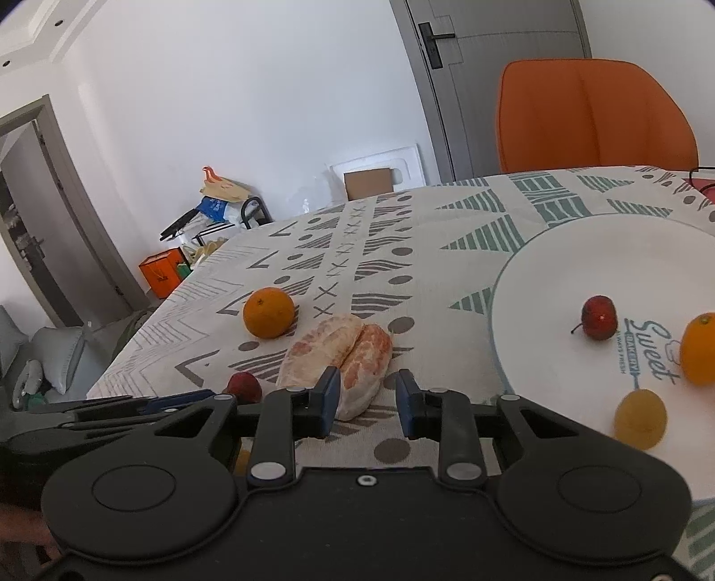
* **the orange chair located at x=594, y=116 vs the red fruit located at x=599, y=317 nearer:** the red fruit
* **the pomelo segments located at x=339, y=357 vs the yellow kumquat located at x=639, y=424 nearer:** the yellow kumquat
* **the spot at x=599, y=93 vs the white plate located at x=558, y=268 nearer:** the white plate located at x=558, y=268
* **the spot at x=189, y=159 vs the spot at x=429, y=295 nearer:** the spot at x=429, y=295
